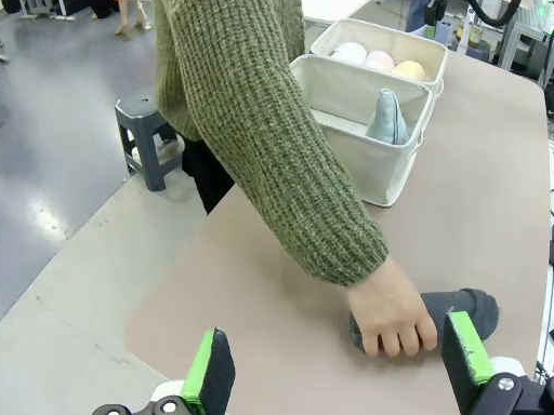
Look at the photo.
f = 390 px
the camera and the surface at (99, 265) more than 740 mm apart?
yes

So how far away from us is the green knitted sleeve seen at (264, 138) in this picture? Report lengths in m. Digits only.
0.425

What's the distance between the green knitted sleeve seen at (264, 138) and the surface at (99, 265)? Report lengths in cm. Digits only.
148.5

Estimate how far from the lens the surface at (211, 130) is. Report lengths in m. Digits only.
0.447

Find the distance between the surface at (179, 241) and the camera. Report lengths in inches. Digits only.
67.9

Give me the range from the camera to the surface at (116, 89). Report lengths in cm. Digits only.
259.0

